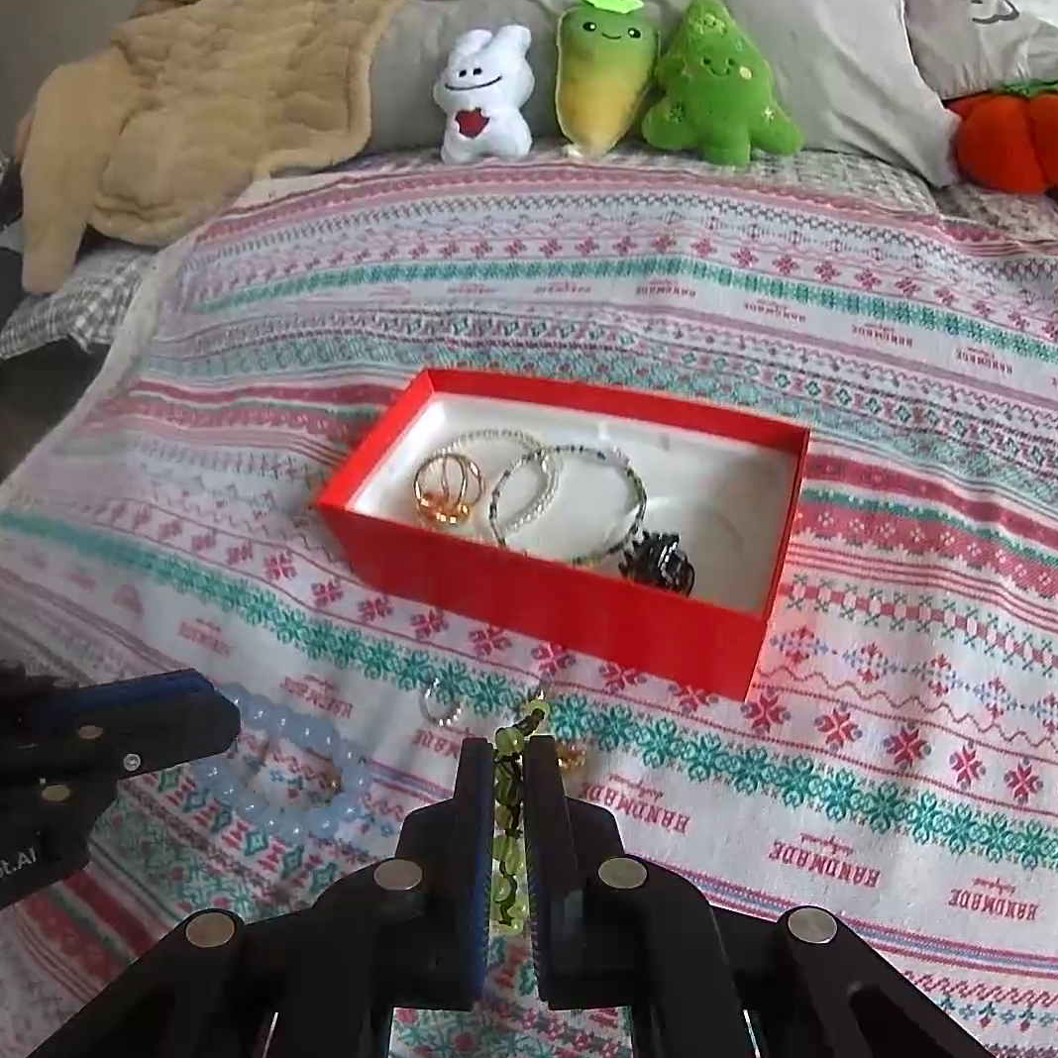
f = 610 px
If the camera pans left, does the green plush at pixel (718, 106) leave the frame earlier or later than whatever is at the centre right now?
[A] earlier
[B] later
A
To find the red box at pixel (702, 643) in a copy of this photo flipped top-to-bottom, should you look on the right or left?
[A] right
[B] left
A
Putting the green plush at pixel (718, 106) and the white plush at pixel (487, 79) in a lunchbox without changing their sideways order in the image, on which side does the green plush at pixel (718, 106) end up: left or right?
[A] right
[B] left
A
